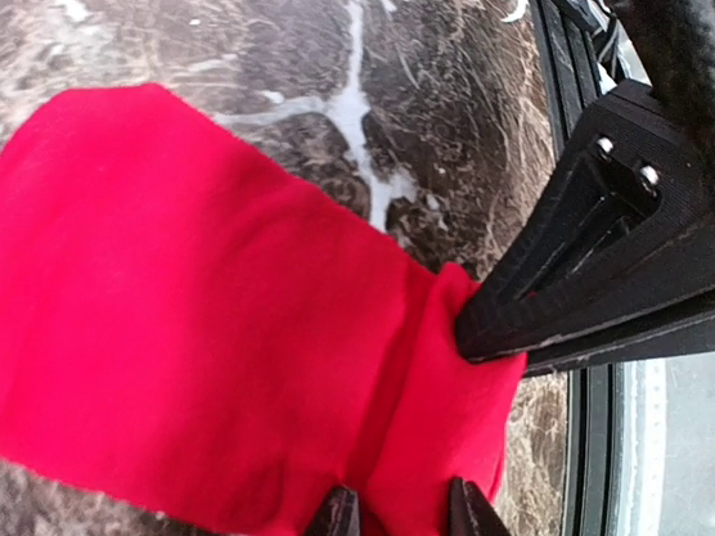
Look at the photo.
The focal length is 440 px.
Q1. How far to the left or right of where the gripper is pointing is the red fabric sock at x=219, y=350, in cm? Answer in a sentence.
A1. The lateral move that lines the hand up with the red fabric sock is 3.7 centimetres to the left.

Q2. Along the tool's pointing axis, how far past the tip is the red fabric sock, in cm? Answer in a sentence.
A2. Depth-wise, along the approach, the red fabric sock lies in front of the fingers by 0.8 centimetres.

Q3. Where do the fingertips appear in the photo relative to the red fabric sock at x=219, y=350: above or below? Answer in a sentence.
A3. The fingertips appear below the red fabric sock at x=219, y=350 in the photo.

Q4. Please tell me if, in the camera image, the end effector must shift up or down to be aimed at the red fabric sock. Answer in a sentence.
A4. In image space, the end effector points at the red fabric sock after moving up.

